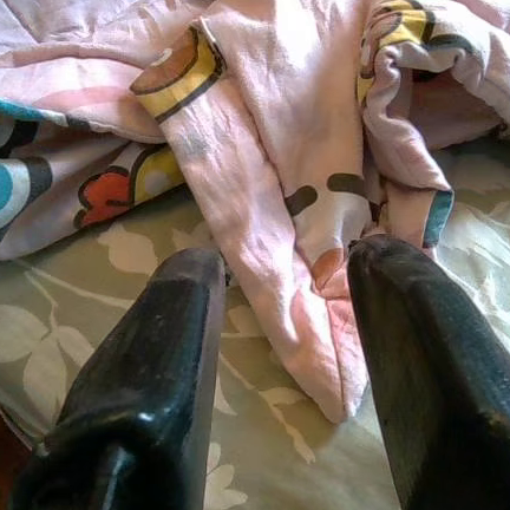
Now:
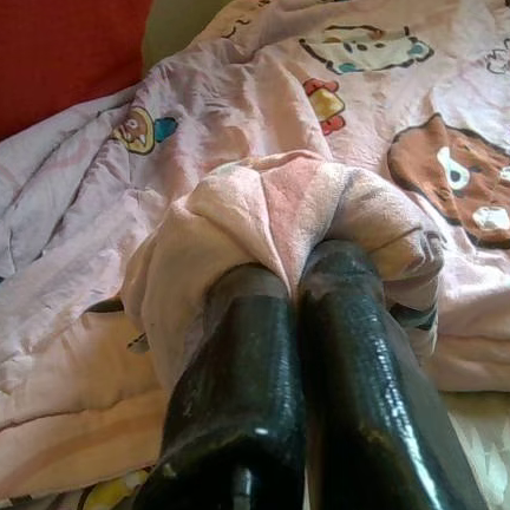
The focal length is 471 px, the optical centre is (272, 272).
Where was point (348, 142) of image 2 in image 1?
out of view
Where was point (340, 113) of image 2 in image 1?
out of view
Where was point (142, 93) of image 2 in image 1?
out of view
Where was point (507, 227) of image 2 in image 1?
out of view
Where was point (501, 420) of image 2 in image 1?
out of view
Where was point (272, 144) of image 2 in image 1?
out of view
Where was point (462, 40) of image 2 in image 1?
out of view
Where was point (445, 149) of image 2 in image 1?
out of view
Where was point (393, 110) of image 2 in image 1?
out of view
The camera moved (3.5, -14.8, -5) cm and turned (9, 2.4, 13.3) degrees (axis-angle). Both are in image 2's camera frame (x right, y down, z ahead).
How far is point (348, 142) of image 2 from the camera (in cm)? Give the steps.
In image 1: out of view, so can't triangulate
Estimated depth ≈ 59.5 cm
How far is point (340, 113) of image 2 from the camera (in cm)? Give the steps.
In image 1: out of view, so can't triangulate
Estimated depth ≈ 63.8 cm
